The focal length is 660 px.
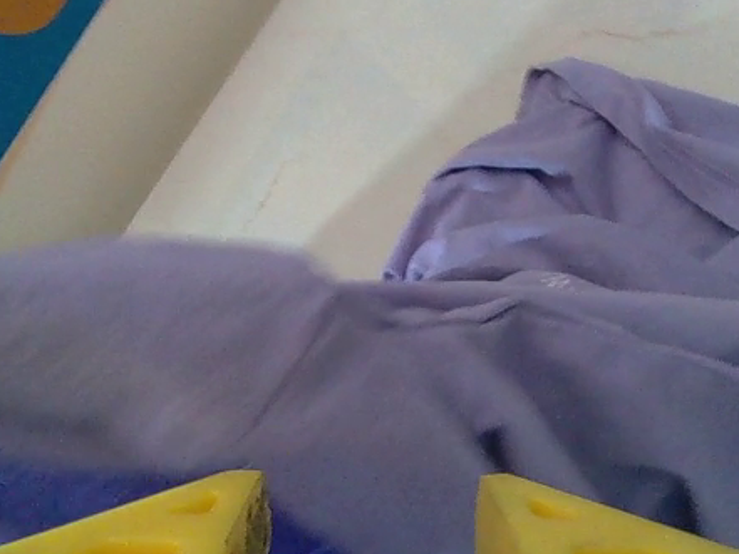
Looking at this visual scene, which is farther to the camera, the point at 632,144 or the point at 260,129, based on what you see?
the point at 260,129

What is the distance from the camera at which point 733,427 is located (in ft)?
0.683

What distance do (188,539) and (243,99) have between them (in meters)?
0.649

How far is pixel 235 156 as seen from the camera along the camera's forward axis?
638 mm

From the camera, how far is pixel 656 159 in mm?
343

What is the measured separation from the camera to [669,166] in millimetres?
334

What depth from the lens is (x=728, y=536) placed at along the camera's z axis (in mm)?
206

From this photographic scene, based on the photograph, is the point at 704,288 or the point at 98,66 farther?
the point at 98,66

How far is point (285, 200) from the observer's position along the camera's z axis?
55.5cm

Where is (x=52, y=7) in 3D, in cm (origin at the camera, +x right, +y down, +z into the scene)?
(-32.2, -27.4, 65.7)

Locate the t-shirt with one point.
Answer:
[535, 367]

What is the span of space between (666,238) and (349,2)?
42.1 cm

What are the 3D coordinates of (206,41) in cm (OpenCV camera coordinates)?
(-19.1, -27.7, 76.4)

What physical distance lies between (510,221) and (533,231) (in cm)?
1.6

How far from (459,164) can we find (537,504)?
0.315m

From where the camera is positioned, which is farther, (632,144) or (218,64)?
(218,64)

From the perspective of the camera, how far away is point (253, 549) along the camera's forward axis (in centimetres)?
8.7

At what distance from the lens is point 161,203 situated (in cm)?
69.4
